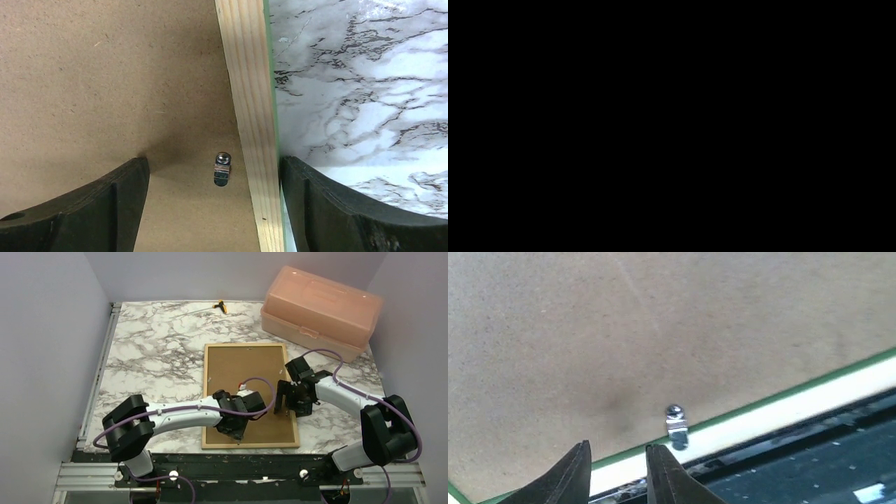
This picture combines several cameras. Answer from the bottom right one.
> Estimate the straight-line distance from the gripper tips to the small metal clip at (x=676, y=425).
31 millimeters
